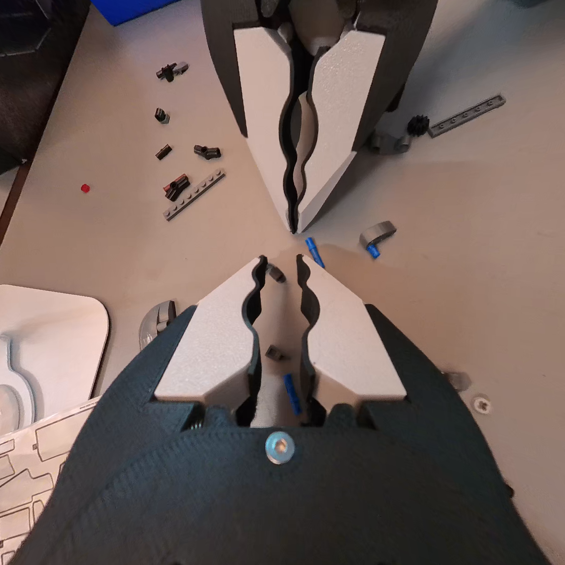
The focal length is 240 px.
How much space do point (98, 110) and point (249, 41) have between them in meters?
0.267

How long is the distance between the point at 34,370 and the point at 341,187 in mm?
297

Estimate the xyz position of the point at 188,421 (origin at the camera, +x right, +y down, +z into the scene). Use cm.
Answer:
(-2.3, 3.4, 5.8)

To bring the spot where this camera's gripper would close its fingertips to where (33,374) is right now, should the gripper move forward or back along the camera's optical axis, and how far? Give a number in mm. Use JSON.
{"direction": "forward", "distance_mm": 51}

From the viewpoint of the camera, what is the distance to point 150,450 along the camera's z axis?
0.049m

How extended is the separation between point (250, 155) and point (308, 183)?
0.314 feet

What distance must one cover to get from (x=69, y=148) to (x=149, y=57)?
0.442 feet

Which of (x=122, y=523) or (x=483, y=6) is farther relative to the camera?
(x=483, y=6)

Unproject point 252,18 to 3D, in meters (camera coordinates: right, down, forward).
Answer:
(-0.012, -0.108, 0.097)

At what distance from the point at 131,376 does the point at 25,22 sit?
0.438 m

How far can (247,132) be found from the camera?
0.415 ft

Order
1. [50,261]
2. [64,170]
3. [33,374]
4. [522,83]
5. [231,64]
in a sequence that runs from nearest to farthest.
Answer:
[231,64] → [522,83] → [33,374] → [50,261] → [64,170]

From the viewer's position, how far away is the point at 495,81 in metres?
0.164

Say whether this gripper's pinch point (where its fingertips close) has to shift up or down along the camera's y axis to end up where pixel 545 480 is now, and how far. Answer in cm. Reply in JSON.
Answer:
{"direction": "down", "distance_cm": 11.3}

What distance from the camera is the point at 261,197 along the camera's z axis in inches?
7.52

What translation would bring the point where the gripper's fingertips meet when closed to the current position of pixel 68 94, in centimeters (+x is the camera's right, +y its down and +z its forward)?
(-25.8, -21.1, 13.4)

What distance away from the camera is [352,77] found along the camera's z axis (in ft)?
0.326

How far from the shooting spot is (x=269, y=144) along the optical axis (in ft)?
0.416

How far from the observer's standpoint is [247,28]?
100 mm

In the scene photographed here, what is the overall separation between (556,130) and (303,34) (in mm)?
167

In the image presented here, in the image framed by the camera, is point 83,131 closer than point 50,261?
No

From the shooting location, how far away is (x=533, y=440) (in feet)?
0.396

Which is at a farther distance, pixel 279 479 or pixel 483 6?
pixel 483 6

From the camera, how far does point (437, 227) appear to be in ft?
0.505

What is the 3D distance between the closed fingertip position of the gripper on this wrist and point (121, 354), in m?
0.154

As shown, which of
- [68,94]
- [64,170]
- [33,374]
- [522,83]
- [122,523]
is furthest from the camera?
[68,94]

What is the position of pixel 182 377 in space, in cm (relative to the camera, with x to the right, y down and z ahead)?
(-2.8, 2.7, 6.7)
